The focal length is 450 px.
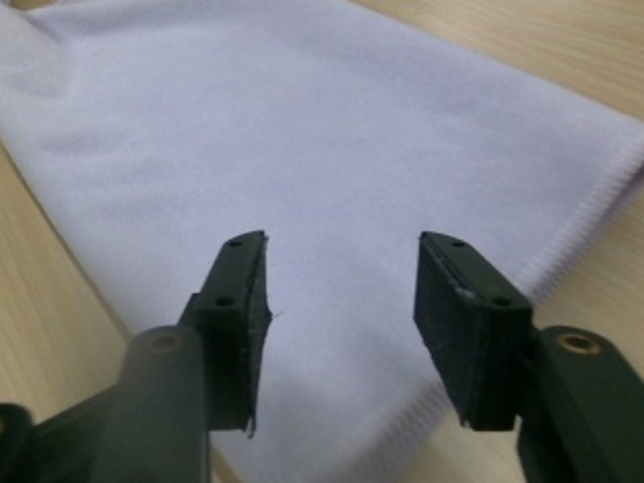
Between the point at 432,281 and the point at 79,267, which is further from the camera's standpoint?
the point at 79,267

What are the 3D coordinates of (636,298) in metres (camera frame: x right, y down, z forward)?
(0.107, 0.019, 0.157)

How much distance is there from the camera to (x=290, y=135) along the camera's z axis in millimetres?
218

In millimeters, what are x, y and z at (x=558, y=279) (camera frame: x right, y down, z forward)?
(84, 14, 163)

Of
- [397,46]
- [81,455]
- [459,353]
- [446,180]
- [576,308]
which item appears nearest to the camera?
[81,455]

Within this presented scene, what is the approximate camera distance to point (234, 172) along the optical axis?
0.209m

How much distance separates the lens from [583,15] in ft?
0.803

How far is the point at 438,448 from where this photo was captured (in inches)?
5.02

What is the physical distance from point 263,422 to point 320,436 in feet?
0.062

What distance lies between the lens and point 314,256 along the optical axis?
177 millimetres

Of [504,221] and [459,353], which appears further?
[504,221]

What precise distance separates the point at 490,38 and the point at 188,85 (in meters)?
0.168

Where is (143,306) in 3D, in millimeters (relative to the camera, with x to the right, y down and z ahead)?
(-70, 25, 172)

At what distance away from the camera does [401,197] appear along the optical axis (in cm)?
18.8

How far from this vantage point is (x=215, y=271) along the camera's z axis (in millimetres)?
84

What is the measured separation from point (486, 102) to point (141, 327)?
0.176 m

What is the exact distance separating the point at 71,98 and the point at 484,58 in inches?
9.07

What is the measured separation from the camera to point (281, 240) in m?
0.182

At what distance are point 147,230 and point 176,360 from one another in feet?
0.477

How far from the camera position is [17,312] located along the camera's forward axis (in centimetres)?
18.5

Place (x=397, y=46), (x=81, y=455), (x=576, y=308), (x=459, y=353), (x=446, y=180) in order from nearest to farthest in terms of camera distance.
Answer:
(x=81, y=455)
(x=459, y=353)
(x=576, y=308)
(x=446, y=180)
(x=397, y=46)

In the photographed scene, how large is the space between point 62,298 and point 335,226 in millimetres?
120

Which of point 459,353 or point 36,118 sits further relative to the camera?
point 36,118
